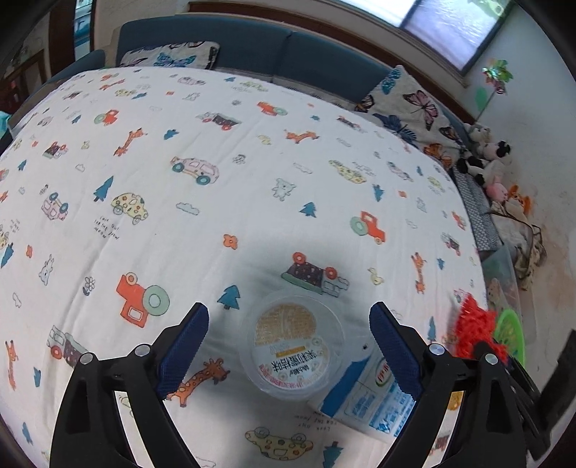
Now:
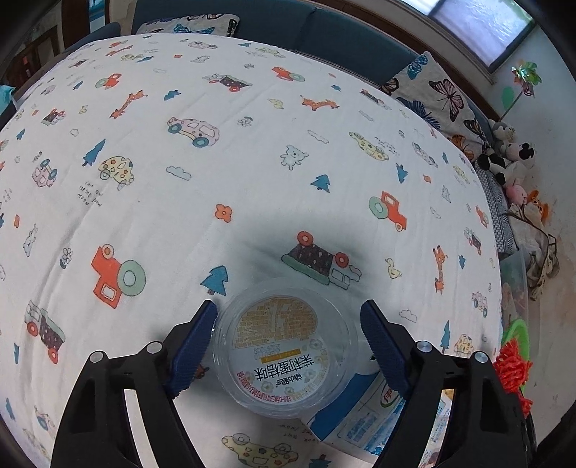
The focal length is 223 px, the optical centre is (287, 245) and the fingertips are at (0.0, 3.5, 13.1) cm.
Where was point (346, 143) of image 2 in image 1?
[327, 171]
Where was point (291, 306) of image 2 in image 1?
[294, 311]
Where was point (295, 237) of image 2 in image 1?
[290, 257]
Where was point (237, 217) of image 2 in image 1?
[242, 244]
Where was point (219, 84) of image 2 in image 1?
[212, 122]
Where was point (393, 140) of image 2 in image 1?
[369, 162]
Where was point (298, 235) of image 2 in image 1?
[293, 256]
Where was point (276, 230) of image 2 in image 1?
[274, 253]
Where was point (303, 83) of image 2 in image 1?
[285, 117]
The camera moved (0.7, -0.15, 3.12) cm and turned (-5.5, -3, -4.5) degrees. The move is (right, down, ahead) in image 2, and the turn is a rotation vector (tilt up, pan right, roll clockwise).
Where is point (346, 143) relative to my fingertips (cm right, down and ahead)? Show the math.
Same point in image 1: (327, 171)
Lens distortion: too large to triangulate
Depth by eye ≈ 20.1 cm
Right of the camera ≈ 5.9 cm
Down from the camera ≈ -10.2 cm
Offset = (right, down, depth) - fingertips = (5.9, -10.2, 20.1) - (0.0, 3.5, 13.1) = (5.9, -13.7, 7.0) cm
Would closing now pinch that exact spot? no
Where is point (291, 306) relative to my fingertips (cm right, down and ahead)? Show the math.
Same point in image 1: (294, 311)
Lens distortion: small
Without the rotation = (294, 311) rotated by (5.5, 3, 4.5) degrees = (301, 289)
Shift in y = 289 - 306 = -17 px
Pixels from centre = 289 - 245 = 44 px
Depth = (focal length × move down - pixels from centre × move ahead) / shift = (223 × (-0.15) - 44 × 3.12) / (-17) = (-33.45 - 137.28) / (-17) = -170.73 / (-17) = 10.0 cm
Right of the camera = (x - centre x) × depth / focal length = (291 - 287) × 10.0 / 223 = 0.2 cm
Down from the camera = (y - centre y) × depth / focal length = (306 - 245) × 10.0 / 223 = 2.7 cm
Offset = (right, down, depth) - fingertips = (0.2, 2.7, 10.0) - (0.0, 3.5, 13.1) = (0.2, -0.8, -3.1) cm
Would closing now pinch that exact spot? maybe
